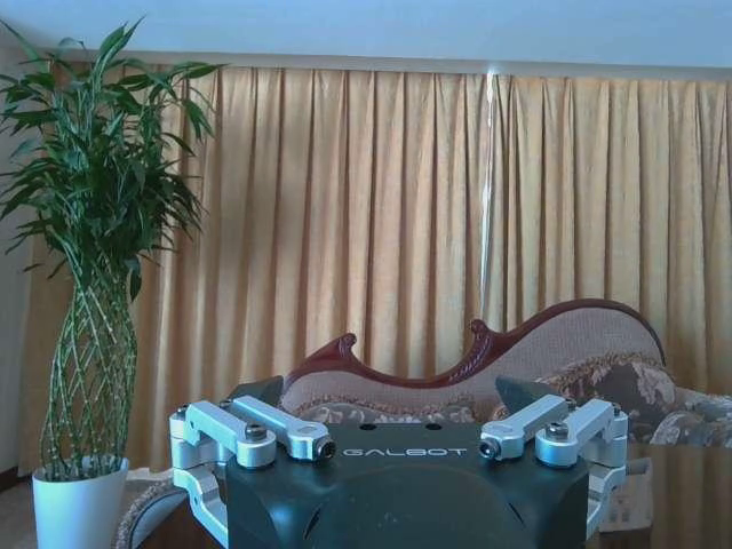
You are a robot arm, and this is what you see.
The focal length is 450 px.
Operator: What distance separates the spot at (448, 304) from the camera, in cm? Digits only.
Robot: 243.8
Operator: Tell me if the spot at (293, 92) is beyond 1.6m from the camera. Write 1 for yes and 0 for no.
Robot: 1
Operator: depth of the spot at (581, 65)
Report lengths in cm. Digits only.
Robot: 242.3
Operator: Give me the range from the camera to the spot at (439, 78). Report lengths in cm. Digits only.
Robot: 252.7
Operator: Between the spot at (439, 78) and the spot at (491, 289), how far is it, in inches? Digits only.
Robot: 48.3
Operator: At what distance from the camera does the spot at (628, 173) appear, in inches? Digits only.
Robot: 99.1
